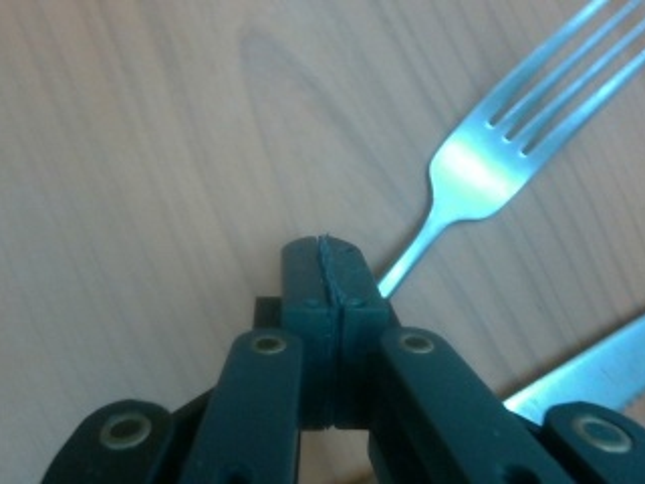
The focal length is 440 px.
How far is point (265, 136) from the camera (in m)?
0.118
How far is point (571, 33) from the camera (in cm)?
12.2
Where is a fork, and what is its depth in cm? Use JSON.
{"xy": [496, 152], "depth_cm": 12.0}
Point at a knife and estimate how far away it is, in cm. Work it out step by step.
Pixel: (625, 353)
Edges: (603, 338), (638, 395)
Size in pixels = sqrt((638 - 603)**2 + (395 - 338)**2) = 67 px
Physical size ~ 1.8 cm
Distance from the camera = focal length * physical size / size in pixels = 440 * 1.8 / 67 = 11.8 cm
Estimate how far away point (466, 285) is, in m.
0.118
